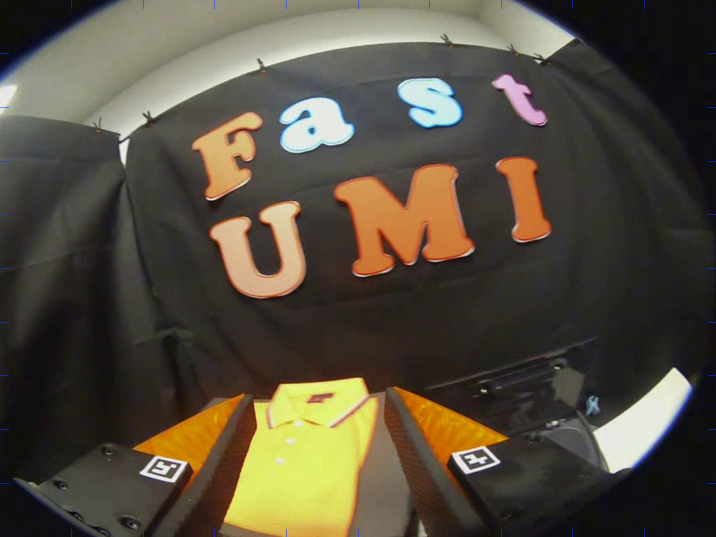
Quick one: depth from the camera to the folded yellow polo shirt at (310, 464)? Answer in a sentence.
The folded yellow polo shirt at (310, 464) lies at roughly 10.7 inches from the camera.

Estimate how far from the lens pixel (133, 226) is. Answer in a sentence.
Seen from the camera, pixel (133, 226) lies at a depth of 27.9 inches.

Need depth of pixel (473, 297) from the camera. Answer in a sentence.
Pixel (473, 297) appears at a camera distance of 32.0 inches.

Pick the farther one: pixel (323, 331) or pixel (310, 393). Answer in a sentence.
In terms of distance to the camera, between pixel (323, 331) and pixel (310, 393) the larger belongs to pixel (323, 331).

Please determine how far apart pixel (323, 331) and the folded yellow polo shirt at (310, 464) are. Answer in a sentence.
Measured in 3D, the distance from pixel (323, 331) to the folded yellow polo shirt at (310, 464) is 22.7 inches.

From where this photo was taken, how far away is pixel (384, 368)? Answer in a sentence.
The depth of pixel (384, 368) is 33.5 inches.

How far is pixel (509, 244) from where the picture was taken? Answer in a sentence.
Pixel (509, 244) lies at roughly 31.0 inches from the camera.

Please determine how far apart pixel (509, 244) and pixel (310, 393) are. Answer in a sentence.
The distance of pixel (509, 244) from pixel (310, 393) is about 30.0 inches.

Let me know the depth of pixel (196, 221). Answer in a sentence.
Relative to the camera, pixel (196, 221) sits at a depth of 31.5 inches.

